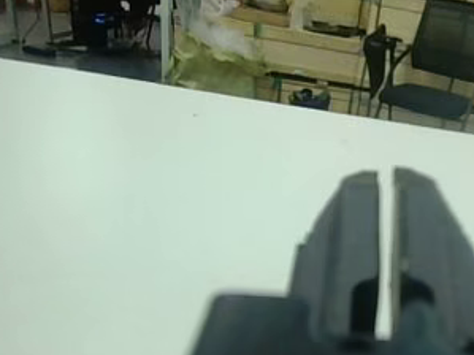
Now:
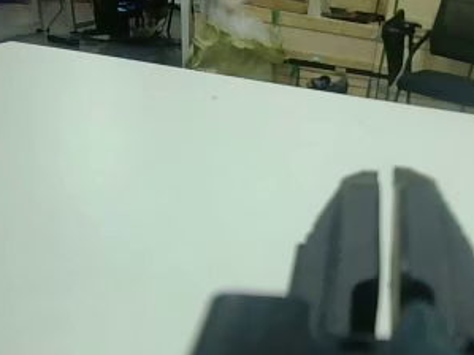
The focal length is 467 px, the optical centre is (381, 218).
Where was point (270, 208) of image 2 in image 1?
[254, 226]
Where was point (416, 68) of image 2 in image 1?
[397, 82]
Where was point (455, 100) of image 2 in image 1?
[436, 113]
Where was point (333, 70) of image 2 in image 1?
[315, 83]
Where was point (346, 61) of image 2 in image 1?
[328, 74]
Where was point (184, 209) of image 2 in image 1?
[167, 229]
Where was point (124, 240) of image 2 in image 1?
[105, 261]
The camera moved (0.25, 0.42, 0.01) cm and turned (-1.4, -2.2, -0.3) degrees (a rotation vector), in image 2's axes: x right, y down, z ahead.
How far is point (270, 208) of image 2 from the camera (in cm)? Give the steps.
In image 1: (254, 226)
Lens distortion: small
Without the rotation = (254, 226) rotated by (1.4, 2.2, 0.3) degrees = (273, 214)
Disparity in y = 214 - 208 = 6 px, too small to triangulate
Depth by eye ≈ 30.9 cm
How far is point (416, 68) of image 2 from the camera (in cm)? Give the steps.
In image 1: (397, 82)
Lens distortion: small
Without the rotation = (397, 82) rotated by (1.4, 2.2, 0.3) degrees = (416, 69)
Disparity in y = 69 - 68 = 1 px, too small to triangulate
Depth by eye ≈ 278.3 cm
